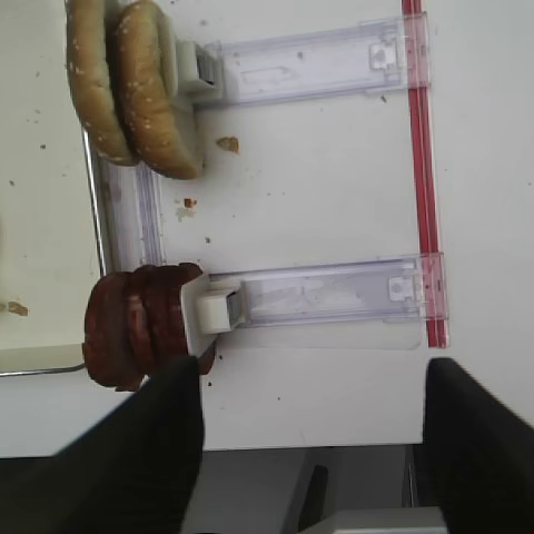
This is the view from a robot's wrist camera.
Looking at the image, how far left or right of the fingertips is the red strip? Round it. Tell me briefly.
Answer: 6 cm to the right, approximately.
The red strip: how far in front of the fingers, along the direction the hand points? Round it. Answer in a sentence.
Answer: It's 21 cm.
